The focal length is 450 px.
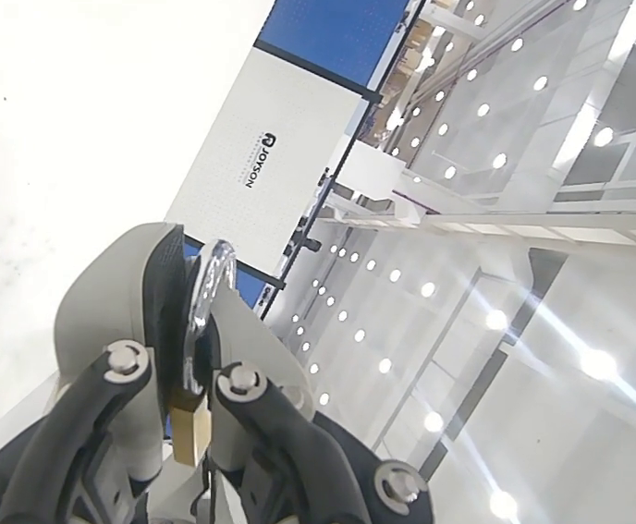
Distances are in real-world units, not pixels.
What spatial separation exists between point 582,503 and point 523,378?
4.684 ft

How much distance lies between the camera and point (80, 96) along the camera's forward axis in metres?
0.229

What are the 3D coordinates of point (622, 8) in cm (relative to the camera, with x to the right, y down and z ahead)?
(325.2, -272.4, 548.2)

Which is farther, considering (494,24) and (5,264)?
(494,24)

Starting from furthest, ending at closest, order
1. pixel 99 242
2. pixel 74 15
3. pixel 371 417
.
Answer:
pixel 371 417 > pixel 99 242 > pixel 74 15

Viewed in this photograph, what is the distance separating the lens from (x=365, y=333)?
27.272 feet

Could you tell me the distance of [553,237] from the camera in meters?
6.171

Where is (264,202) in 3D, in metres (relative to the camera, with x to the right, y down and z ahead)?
(-0.421, -0.479, 3.609)

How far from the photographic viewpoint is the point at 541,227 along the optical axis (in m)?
5.920

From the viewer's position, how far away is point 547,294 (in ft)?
19.975

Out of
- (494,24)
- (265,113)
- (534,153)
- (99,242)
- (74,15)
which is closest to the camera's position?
(74,15)

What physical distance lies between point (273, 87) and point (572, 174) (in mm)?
3936

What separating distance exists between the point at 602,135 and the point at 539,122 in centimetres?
81.6

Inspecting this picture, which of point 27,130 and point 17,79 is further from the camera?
point 27,130

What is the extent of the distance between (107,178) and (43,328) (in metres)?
0.161

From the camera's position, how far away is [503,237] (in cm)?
676.8

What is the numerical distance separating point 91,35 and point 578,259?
254.08 inches

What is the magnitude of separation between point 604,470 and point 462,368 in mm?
1997

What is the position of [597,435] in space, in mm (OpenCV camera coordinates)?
(2822, 1783, 5181)

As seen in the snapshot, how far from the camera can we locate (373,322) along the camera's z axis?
8.257 meters

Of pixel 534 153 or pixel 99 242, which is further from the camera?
pixel 534 153

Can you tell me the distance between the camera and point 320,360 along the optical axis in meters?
8.854

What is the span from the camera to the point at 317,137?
11.972ft
